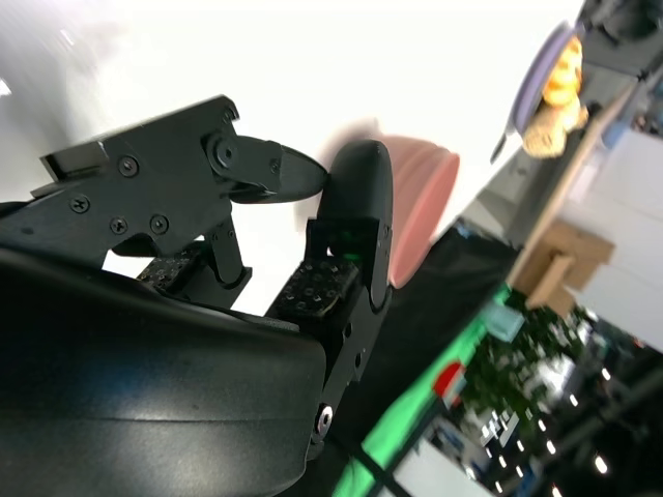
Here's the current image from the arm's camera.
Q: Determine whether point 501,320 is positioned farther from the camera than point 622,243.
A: No
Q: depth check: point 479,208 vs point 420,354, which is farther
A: Point 479,208
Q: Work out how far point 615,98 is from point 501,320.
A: 1.14 meters
